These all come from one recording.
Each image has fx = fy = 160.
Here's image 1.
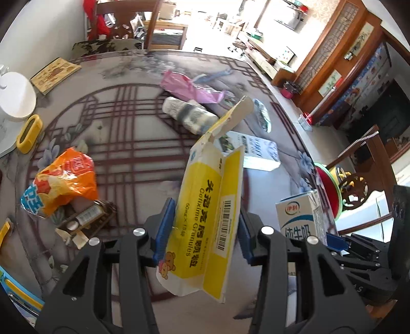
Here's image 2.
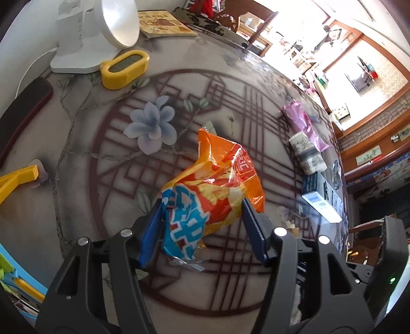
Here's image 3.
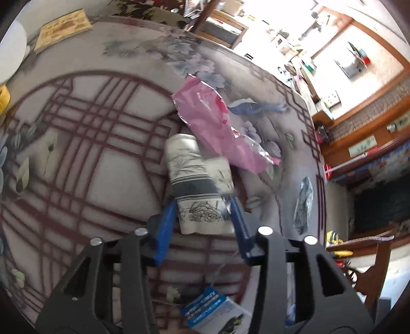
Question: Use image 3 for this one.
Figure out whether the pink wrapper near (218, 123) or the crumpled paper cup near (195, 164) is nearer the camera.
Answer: crumpled paper cup

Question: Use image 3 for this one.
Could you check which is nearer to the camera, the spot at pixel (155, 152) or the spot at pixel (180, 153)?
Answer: spot at pixel (180, 153)

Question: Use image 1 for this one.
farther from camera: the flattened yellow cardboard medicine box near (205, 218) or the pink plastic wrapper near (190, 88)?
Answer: pink plastic wrapper

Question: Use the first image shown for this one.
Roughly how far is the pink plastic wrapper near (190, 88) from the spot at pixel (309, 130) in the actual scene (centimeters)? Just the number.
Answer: 220.3

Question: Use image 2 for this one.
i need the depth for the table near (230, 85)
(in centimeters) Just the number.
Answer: 29.3

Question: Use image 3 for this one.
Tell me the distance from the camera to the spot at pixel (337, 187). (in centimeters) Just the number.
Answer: 189.8

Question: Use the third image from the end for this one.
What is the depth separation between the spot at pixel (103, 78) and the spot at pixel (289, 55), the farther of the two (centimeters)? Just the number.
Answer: 175.7

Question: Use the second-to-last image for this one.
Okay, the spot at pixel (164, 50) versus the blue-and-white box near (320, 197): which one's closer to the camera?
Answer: blue-and-white box near (320, 197)

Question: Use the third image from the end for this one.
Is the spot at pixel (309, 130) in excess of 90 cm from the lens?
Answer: yes

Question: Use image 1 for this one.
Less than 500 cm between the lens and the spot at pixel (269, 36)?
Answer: yes

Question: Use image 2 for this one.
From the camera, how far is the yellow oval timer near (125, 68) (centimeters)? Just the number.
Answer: 17.7

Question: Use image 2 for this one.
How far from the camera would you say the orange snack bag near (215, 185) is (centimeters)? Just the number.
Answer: 10.7

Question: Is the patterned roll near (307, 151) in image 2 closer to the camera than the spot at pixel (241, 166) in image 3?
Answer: no

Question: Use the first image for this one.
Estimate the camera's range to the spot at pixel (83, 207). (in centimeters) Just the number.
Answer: 17.5

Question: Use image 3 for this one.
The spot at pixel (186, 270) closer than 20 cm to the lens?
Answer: yes

